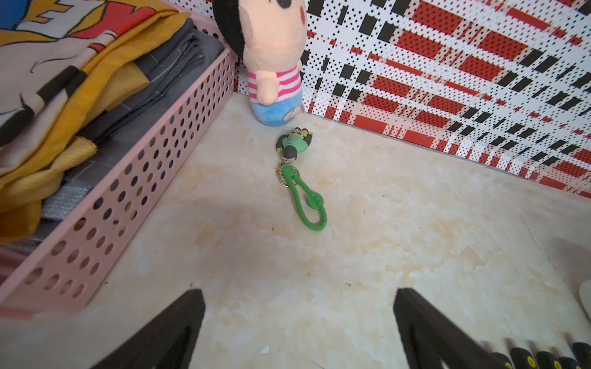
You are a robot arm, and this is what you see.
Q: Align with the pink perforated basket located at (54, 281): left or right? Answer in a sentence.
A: For alignment with the pink perforated basket located at (54, 281), the direction of travel is left.
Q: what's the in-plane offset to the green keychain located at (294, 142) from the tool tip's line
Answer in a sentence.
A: The in-plane displacement between the gripper axis and the green keychain located at (294, 142) amounts to 0.6 cm left and 0.2 cm up.
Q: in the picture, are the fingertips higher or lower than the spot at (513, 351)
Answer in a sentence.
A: The fingertips are higher in the picture.
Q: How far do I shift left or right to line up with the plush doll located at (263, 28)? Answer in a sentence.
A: For the fingers to line up with the plush doll located at (263, 28), the hand should shift 3.6 cm left.
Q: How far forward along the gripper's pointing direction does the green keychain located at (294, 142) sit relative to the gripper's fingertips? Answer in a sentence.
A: Looking down the gripper's axis, the fingertips are behind the green keychain located at (294, 142) by 22.1 cm.
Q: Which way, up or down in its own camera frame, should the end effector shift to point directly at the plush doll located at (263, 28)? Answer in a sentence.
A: To aim directly at the plush doll located at (263, 28), the end effector must shift, in its own camera frame, up.
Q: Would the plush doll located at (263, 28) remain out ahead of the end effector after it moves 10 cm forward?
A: yes
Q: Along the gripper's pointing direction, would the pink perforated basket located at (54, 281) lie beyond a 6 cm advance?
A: no
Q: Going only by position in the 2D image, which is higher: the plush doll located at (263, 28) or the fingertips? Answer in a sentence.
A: In the 2D image, the plush doll located at (263, 28) appears higher than the fingertips.
